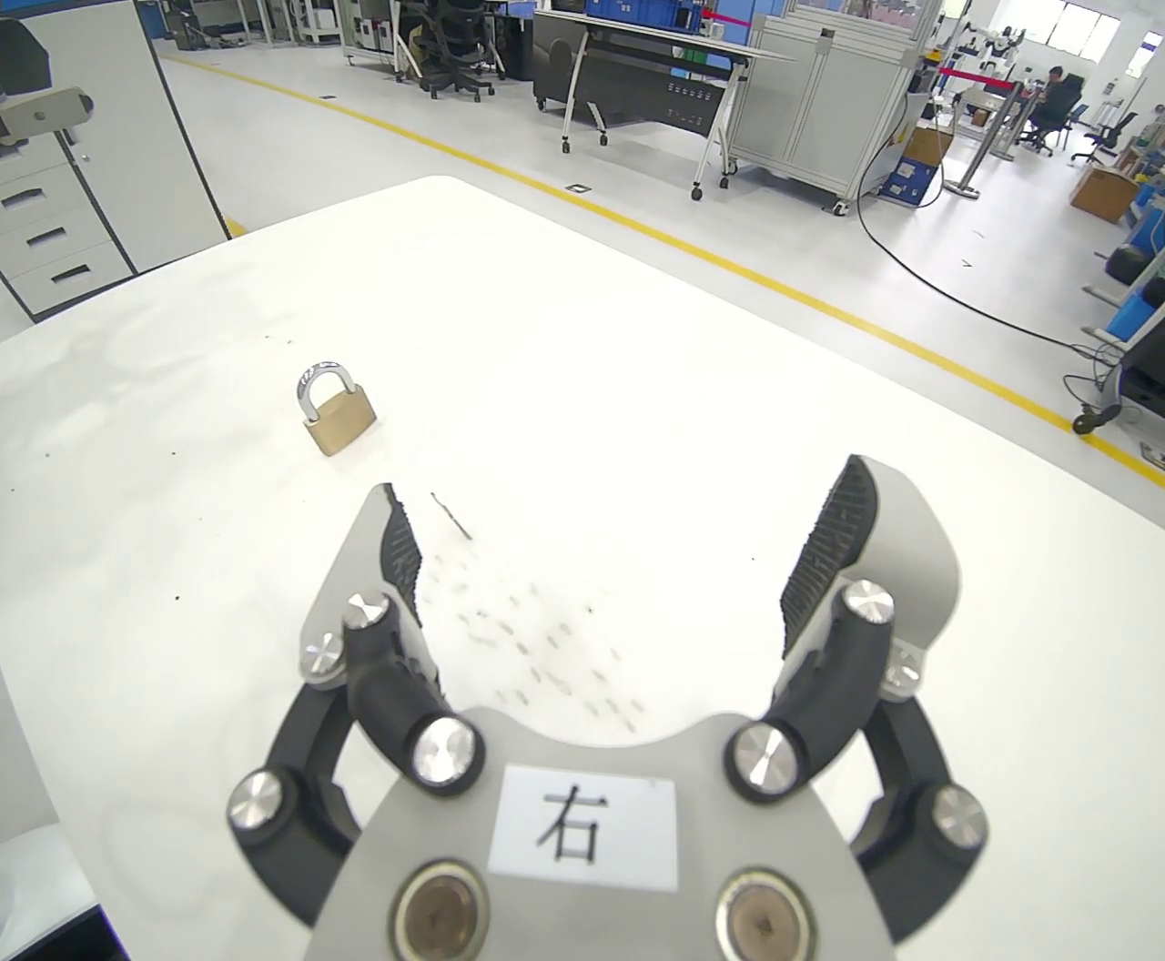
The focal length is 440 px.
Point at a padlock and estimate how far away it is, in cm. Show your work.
Location: (339, 423)
Opposite edges: (304, 423), (359, 385)
Size in pixels = sqrt((359 - 304)^2 + (423 - 385)^2) = 67 px
True size ≈ 4.5 cm
Depth = focal length * true size / size in pixels = 440 * 4.5 / 67 = 29.6 cm
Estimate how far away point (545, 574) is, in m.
0.26
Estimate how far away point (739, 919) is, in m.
0.04
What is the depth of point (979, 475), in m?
0.32
